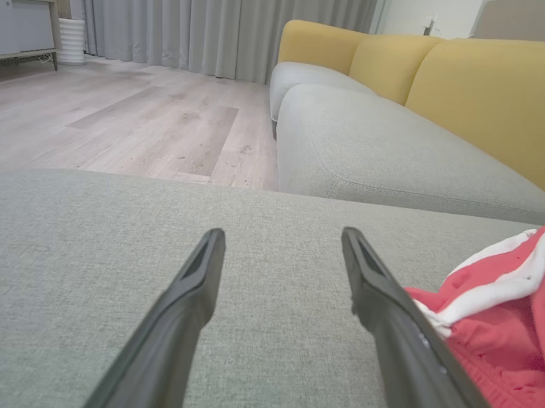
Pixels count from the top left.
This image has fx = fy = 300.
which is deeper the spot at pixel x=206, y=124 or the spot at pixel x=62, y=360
The spot at pixel x=206, y=124, I'd say.
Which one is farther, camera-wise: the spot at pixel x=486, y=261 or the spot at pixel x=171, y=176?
My answer is the spot at pixel x=171, y=176.
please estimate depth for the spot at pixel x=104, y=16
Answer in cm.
About 308.0 cm.
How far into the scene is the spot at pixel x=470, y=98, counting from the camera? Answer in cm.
101.8 cm or so.
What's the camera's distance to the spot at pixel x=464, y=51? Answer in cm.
About 111.3 cm.
